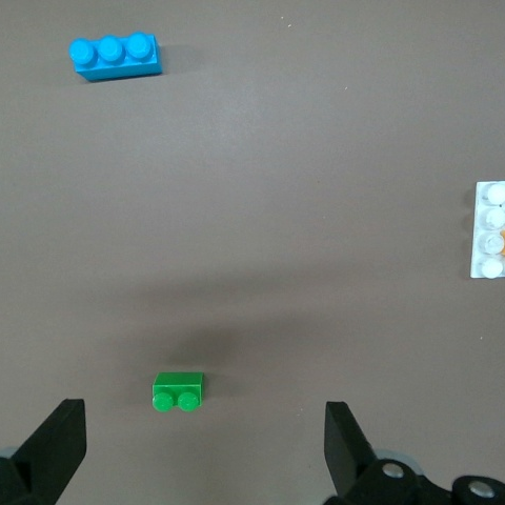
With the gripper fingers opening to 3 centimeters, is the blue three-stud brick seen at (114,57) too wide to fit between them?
Yes.
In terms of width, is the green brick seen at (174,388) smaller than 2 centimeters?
No.
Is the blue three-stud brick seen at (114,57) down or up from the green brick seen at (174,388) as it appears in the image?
Up.
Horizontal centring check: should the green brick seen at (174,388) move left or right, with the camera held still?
Right.
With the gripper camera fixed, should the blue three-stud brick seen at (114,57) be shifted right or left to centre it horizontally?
Right.
